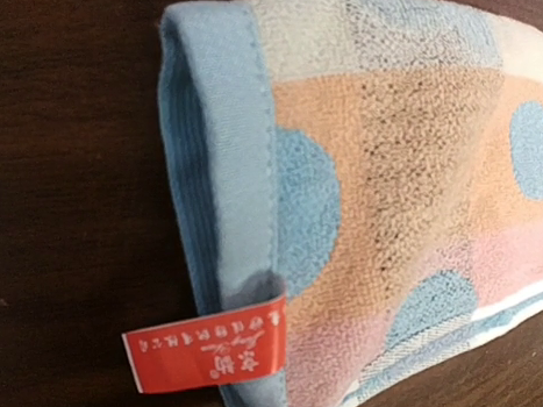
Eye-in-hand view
(1) Less than 30 cm from the camera: is that where the spot at pixel [529, 192] is? Answer yes or no.
Solution: yes
(2) Less than 20 cm from the camera: is that where the spot at pixel [141, 252] is? Answer yes or no.
Solution: yes
(3) Less than 8.3 cm from the camera: is that where the spot at pixel [456, 362] is? Answer yes or no.
Solution: no
(4) Less than 18 cm from the camera: is that where the spot at pixel [345, 236] is? Answer yes or no.
Solution: yes
(5) Less than 14 cm from the camera: is that where the spot at pixel [69, 311] is? Answer yes or no.
Solution: yes
(6) Less than 4 cm from the camera: is that where the spot at pixel [87, 105] is? Answer yes or no.
Solution: no
(7) Estimate, in the real 3D scene, the distance from the spot at pixel [69, 311] to the spot at pixel [141, 252].
Solution: A string stretched from the spot at pixel [69, 311] to the spot at pixel [141, 252] would measure 2.5 cm.
(8) distance camera the spot at pixel [518, 131]
Solution: The z-distance from the camera to the spot at pixel [518, 131] is 13.8 cm.
